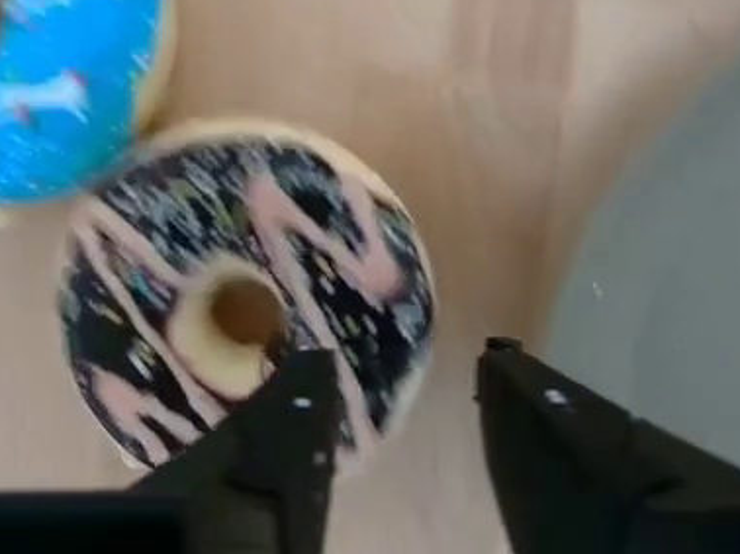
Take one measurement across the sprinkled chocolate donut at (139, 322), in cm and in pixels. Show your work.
Actual size ≈ 7.7 cm
Edge pixels: (59, 288), (433, 299)
Size in the image = √((433 − 59)² + (299 − 288)²) = 374 px
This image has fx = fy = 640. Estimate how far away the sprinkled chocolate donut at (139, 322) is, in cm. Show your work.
Distance = focal length × actual size / size in the image = 640 × 7.7 / 374 = 13.2 cm
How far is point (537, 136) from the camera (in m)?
0.143
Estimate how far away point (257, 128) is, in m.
0.127
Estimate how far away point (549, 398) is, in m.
0.081
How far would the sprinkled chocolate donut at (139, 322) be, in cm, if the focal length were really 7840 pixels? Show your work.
Distance = focal length × actual size / size in the image = 7840 × 7.7 / 374 = 161.4 cm
